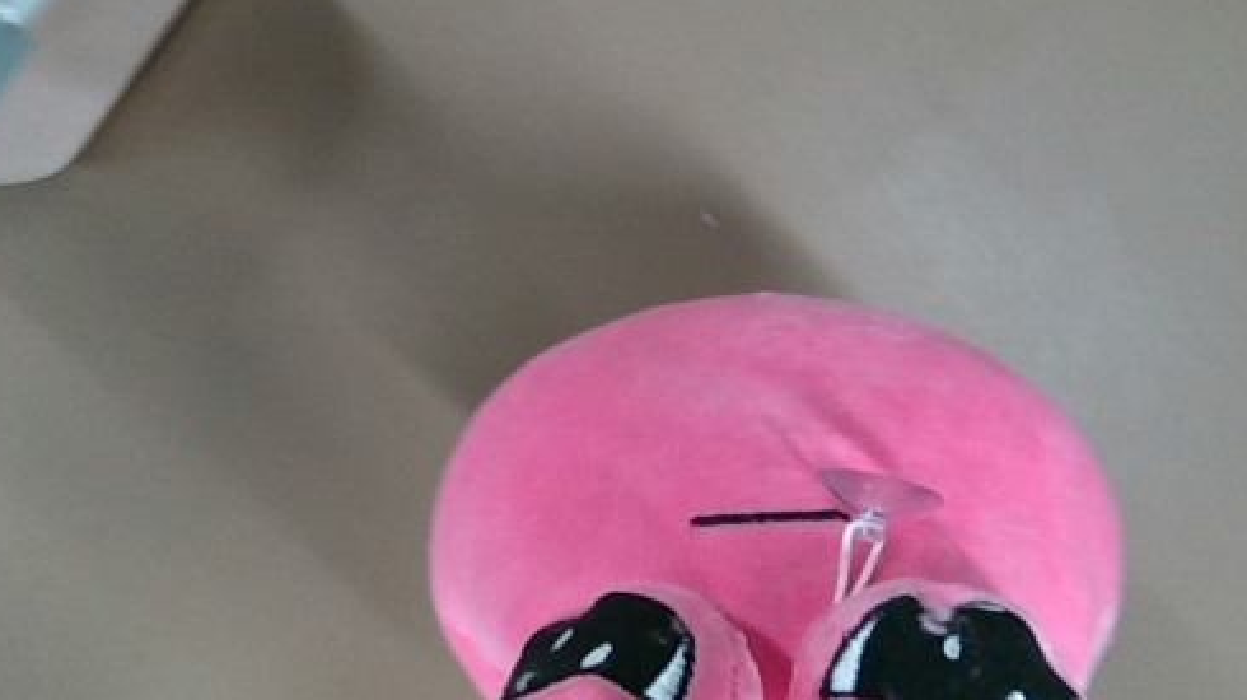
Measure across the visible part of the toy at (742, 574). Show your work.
True size: about 15.3 cm
Opposite edges: (436, 516), (1106, 645)
Size in the image = sqrt((1106 - 436)^2 + (645 - 516)^2) = 682 px
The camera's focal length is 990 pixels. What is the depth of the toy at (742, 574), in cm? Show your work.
Depth = focal length * true size / size in the image = 990 * 15.3 / 682 = 22.2 cm
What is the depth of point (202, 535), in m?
0.587
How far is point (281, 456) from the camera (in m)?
0.570
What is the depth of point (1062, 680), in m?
0.171
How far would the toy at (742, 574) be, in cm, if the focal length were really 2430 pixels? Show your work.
Depth = focal length * true size / size in the image = 2430 * 15.3 / 682 = 54.5 cm
